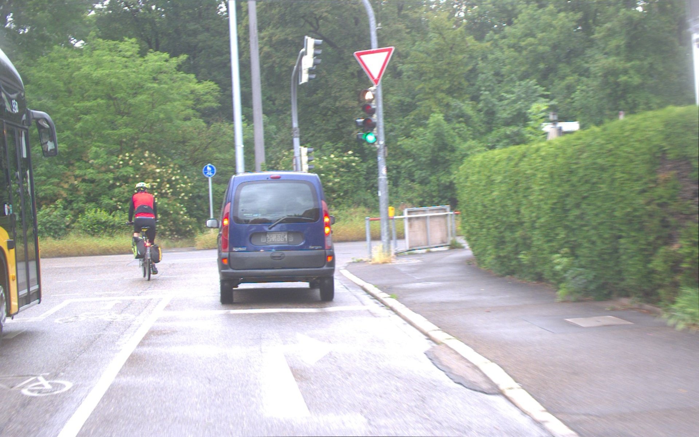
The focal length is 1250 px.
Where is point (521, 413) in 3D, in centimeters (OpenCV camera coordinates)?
(120, 137, 859)

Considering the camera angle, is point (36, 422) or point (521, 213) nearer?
point (36, 422)

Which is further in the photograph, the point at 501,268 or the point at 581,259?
the point at 501,268

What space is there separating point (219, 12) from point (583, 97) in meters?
31.2

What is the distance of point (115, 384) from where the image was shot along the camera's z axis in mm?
10170

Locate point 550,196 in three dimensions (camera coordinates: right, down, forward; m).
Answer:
(2.58, -0.23, 15.82)

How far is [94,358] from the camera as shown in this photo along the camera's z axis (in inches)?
471

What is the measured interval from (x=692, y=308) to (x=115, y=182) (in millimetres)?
35264

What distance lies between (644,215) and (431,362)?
3.18m

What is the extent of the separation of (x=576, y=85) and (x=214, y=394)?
1811 inches

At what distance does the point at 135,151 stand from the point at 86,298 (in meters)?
28.0

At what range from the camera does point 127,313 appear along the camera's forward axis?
53.8 ft

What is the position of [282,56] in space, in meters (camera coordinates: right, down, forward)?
(-2.61, -6.34, 50.45)

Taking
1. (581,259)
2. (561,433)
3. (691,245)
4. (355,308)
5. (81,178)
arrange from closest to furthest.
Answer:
(561,433)
(691,245)
(581,259)
(355,308)
(81,178)

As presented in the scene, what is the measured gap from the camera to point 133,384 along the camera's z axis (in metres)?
10.1

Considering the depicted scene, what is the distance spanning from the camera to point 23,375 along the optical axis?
10.6 m

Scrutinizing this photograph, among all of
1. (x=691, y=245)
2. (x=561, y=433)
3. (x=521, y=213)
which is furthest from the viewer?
(x=521, y=213)

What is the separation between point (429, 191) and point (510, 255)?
28609 mm

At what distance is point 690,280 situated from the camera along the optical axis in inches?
492

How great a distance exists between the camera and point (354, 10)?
4938 cm

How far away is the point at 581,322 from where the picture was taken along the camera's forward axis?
1331 cm

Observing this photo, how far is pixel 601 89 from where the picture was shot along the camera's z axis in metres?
50.7

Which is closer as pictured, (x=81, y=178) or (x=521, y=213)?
(x=521, y=213)
